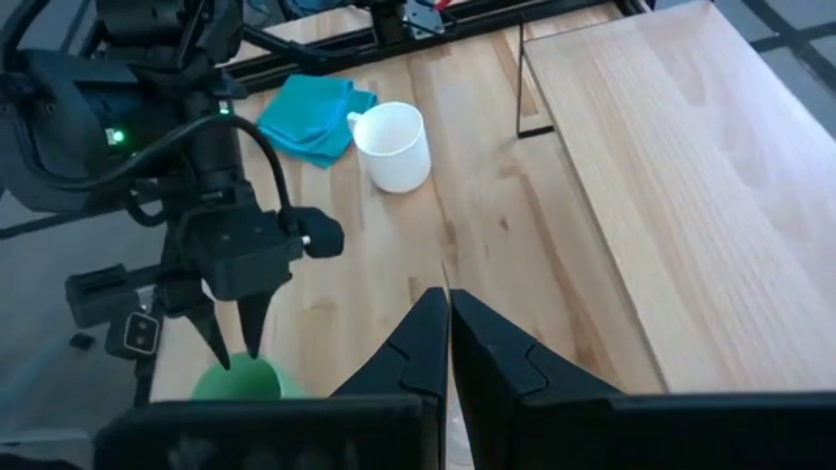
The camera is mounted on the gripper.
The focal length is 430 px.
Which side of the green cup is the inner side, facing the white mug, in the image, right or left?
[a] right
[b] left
a
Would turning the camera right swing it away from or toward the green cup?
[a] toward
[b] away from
b
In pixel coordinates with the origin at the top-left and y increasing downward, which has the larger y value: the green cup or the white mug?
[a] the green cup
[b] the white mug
a
